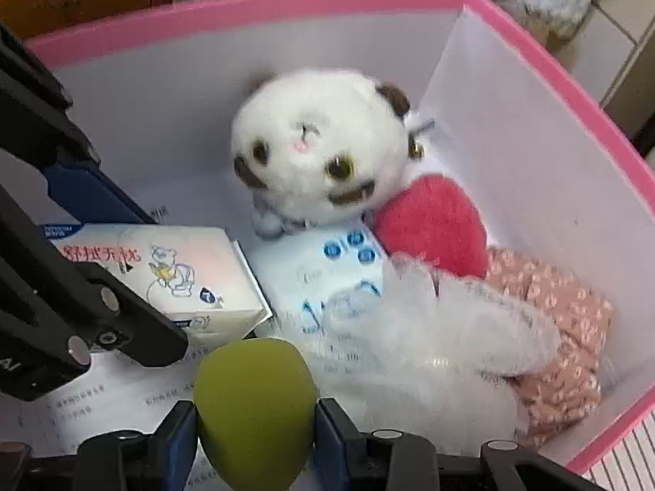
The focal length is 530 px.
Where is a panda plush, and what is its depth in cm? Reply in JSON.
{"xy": [321, 145], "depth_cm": 19.8}
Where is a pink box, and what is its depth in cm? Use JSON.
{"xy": [560, 187], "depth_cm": 21.8}
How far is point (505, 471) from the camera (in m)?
0.079
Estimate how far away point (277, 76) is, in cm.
23.3
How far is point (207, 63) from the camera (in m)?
0.210
